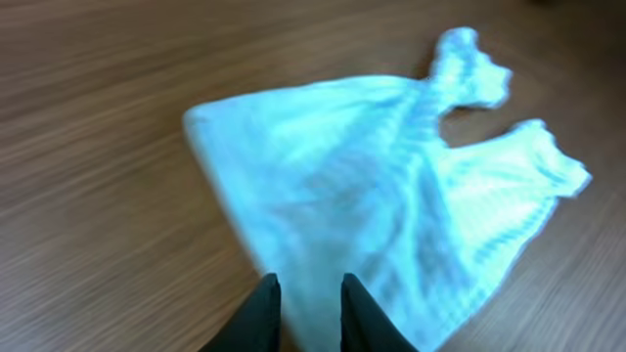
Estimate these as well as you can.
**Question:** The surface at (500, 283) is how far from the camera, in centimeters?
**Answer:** 22.9 centimeters.

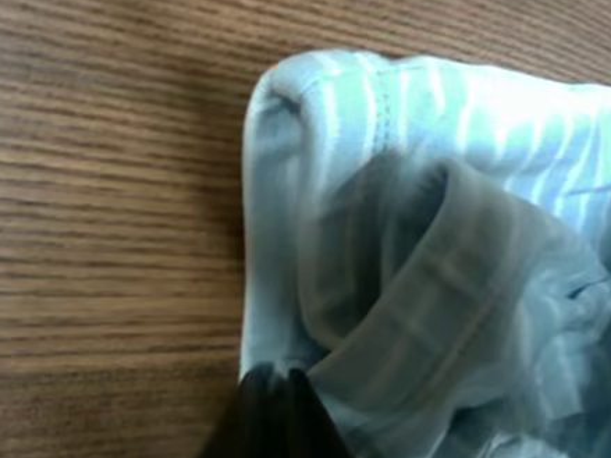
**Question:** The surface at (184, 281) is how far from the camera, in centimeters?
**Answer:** 9.1 centimeters.

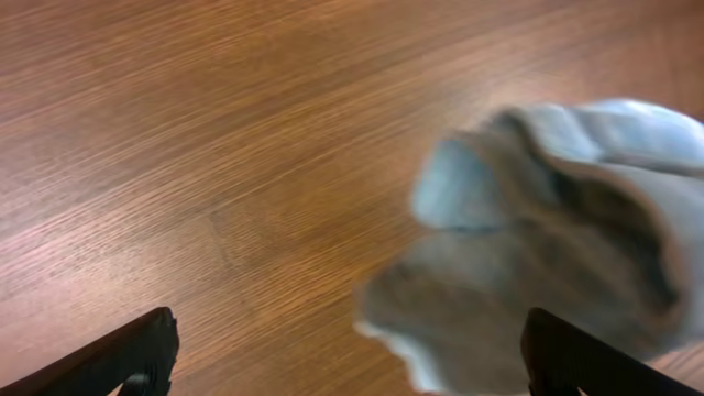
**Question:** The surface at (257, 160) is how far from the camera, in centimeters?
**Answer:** 26.7 centimeters.

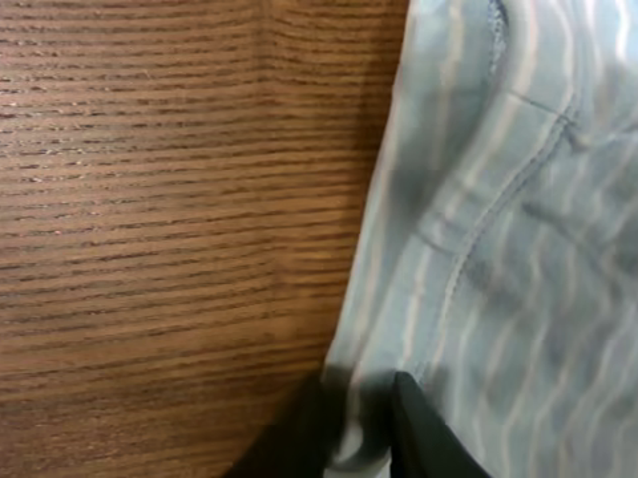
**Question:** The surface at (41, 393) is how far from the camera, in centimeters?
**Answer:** 9.8 centimeters.

